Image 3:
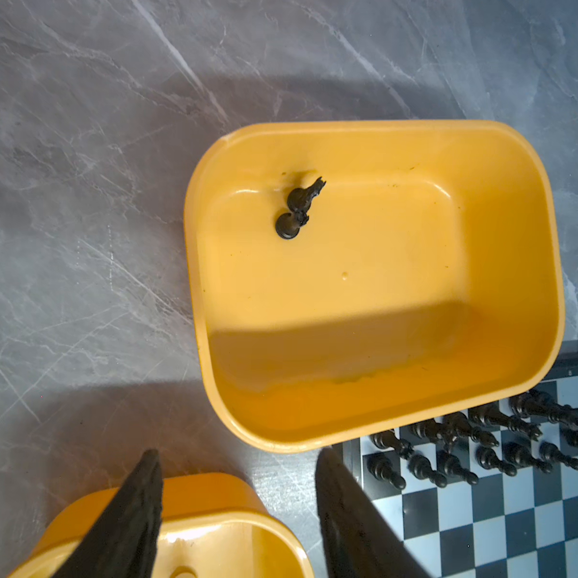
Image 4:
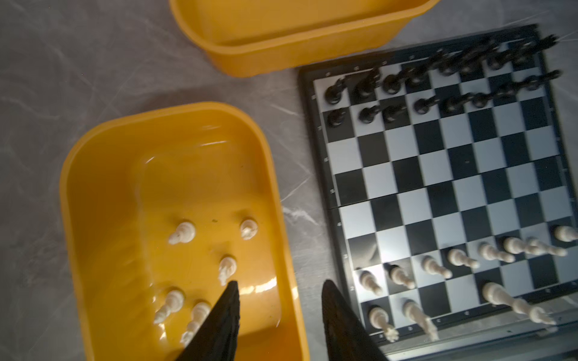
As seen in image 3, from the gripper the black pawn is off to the right.
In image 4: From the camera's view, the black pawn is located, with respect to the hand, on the right.
